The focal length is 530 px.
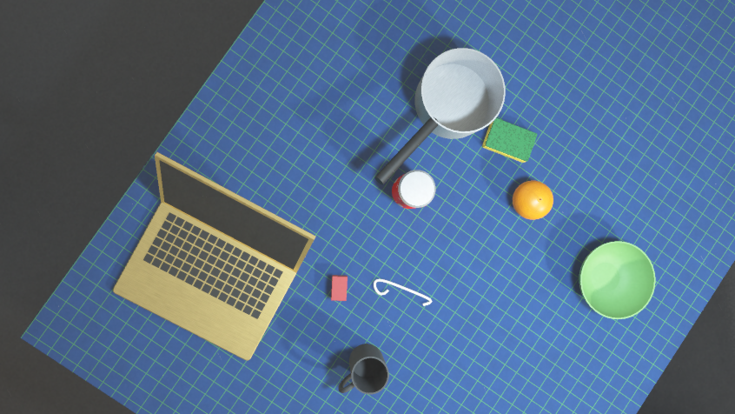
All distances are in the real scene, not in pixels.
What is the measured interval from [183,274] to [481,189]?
2.144 feet

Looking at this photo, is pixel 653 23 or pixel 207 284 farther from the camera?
pixel 653 23

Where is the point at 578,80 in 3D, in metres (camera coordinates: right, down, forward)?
(0.465, -0.279, 1.178)

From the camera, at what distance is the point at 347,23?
3.747 ft

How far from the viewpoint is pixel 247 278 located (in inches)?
43.36

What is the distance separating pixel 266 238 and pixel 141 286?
11.51 inches

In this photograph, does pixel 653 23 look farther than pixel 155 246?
Yes

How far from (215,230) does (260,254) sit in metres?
0.103

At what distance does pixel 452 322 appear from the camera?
3.758 ft

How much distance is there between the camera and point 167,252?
42.96 inches

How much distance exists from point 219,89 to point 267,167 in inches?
7.55

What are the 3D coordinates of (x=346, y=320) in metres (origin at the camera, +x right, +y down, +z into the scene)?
(-0.046, 0.241, 1.128)

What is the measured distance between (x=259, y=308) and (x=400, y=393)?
35.2cm

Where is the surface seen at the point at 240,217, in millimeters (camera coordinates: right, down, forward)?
(-238, 19, 992)

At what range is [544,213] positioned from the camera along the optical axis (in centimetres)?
110.1

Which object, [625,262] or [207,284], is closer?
[207,284]

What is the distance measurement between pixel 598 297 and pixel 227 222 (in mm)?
805

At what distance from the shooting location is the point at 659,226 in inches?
46.68

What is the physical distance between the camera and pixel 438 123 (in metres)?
1.056

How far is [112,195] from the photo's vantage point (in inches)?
70.78

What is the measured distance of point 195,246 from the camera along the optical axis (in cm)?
109.6
